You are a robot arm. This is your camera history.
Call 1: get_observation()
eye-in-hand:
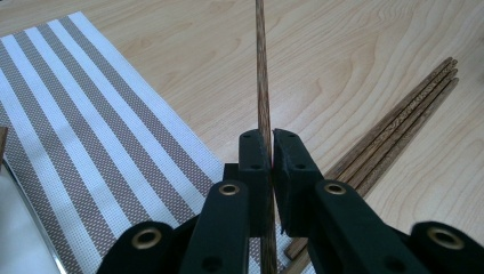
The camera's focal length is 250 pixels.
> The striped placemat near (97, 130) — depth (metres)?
0.194 m
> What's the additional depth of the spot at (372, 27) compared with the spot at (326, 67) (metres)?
0.040 m
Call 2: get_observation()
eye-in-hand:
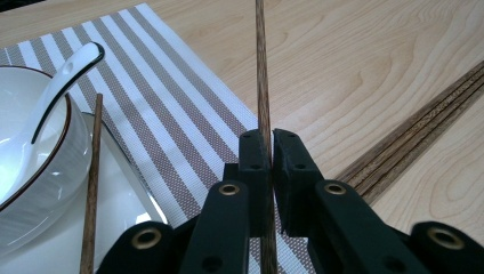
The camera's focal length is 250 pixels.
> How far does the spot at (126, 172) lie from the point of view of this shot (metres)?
0.185 m
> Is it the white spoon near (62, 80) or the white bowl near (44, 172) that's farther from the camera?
the white spoon
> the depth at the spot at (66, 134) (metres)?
0.126 m
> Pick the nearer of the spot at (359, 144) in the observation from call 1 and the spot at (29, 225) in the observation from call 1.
the spot at (29, 225) in the observation from call 1
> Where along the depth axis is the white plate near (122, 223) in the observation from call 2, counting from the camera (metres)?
0.166 m
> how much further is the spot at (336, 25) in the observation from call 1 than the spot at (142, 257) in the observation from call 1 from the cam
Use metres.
0.233 m
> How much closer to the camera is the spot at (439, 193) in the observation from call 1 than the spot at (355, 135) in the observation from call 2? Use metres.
0.039 m
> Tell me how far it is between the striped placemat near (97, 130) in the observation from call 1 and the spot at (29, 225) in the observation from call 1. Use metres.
0.075 m
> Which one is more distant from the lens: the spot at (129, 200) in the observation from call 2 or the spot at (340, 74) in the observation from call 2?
the spot at (340, 74) in the observation from call 2
